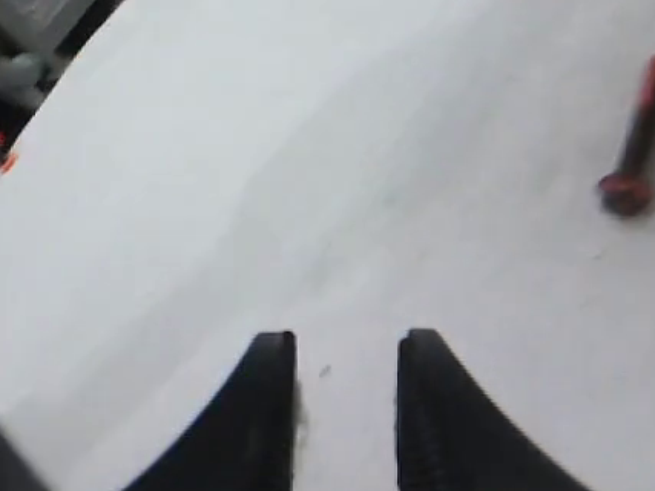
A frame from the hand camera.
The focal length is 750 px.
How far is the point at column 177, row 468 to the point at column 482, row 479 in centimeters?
They're about 3.2 centimeters apart.

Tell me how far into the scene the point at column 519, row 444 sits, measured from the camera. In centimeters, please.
9.0 centimeters from the camera.

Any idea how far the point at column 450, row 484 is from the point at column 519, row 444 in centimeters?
approx 1.0 centimeters

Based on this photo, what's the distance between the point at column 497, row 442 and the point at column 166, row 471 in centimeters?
Somewhere around 3.7 centimeters.

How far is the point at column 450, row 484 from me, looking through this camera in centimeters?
9.2 centimeters.

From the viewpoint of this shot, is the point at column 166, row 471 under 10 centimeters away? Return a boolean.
True

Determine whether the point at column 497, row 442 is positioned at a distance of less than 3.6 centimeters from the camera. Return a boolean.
False

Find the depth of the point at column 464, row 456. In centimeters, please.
Around 8.8 centimeters.

